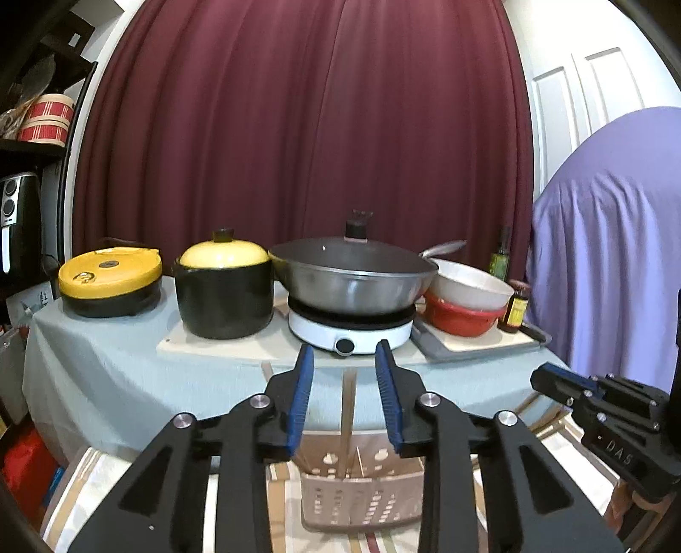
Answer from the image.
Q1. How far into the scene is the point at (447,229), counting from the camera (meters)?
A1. 0.884 meters

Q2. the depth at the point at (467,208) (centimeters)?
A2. 87.1 centimeters

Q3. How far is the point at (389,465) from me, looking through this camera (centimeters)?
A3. 25.9 centimeters

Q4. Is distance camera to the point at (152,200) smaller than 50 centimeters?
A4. No

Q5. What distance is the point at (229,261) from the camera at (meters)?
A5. 0.430 meters

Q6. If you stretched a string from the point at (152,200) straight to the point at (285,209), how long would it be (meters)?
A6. 0.488 meters

